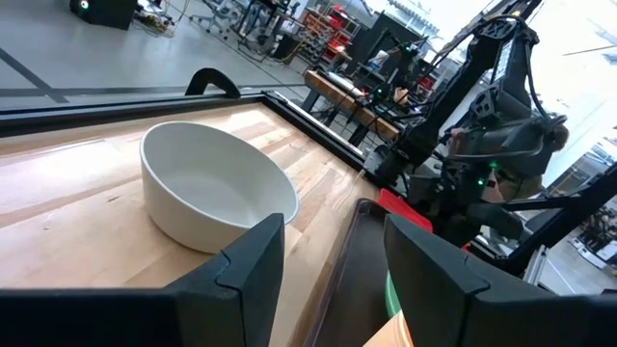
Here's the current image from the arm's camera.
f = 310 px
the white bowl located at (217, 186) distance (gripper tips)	31.1 centimeters
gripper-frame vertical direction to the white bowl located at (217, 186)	down
